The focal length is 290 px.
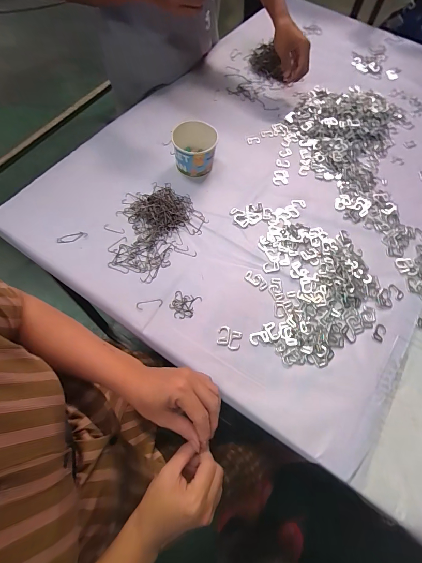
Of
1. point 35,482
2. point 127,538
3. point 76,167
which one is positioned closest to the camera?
point 35,482

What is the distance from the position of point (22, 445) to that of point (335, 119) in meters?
0.83

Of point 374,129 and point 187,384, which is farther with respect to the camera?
point 374,129

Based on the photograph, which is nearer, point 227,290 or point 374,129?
point 227,290

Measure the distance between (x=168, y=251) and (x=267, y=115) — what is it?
47.2 centimetres

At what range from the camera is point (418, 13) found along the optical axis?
1.03 meters

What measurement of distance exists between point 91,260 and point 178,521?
0.42 metres

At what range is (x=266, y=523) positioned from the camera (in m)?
1.04

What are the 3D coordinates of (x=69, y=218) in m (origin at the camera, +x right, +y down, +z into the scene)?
(-0.279, -0.124, 0.580)

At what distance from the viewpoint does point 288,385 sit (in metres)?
0.46

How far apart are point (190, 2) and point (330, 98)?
40.7 centimetres

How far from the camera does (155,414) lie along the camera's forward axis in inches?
13.73

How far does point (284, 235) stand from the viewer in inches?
22.94

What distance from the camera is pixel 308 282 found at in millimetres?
539

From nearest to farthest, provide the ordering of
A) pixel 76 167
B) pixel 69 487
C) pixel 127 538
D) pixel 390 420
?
pixel 69 487, pixel 127 538, pixel 390 420, pixel 76 167

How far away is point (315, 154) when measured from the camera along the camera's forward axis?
0.69 meters

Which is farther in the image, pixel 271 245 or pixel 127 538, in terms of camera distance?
pixel 271 245

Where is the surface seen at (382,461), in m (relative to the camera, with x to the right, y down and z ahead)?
(0.245, 0.256, 0.420)

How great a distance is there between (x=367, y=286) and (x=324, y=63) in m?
0.72

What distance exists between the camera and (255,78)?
2.687 feet

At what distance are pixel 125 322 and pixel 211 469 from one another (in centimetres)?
26.1

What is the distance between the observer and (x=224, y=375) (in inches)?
18.32

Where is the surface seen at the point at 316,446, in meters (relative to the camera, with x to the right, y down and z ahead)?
(0.152, 0.238, 0.424)
